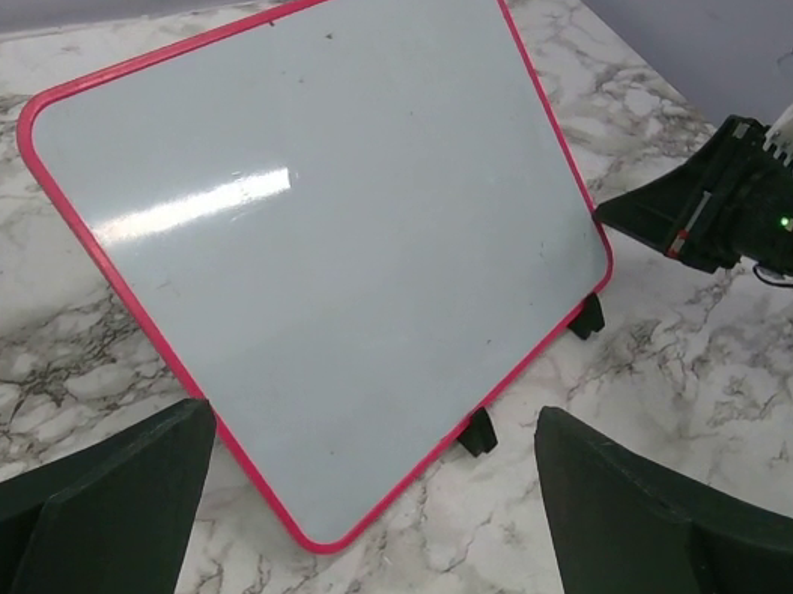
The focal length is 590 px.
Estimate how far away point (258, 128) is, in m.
0.33
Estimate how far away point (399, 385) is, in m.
0.37
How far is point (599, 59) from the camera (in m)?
0.71
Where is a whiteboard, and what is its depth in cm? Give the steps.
Position in the image: (325, 194)
Edges: (227, 27), (490, 397)
Apparent span = sqrt((490 - 227)**2 + (397 - 27)**2) = 454 px
Real span ~ 27.7 cm
Distance from the camera = focal length * real span / apparent span = 590 * 27.7 / 454 = 36.0 cm
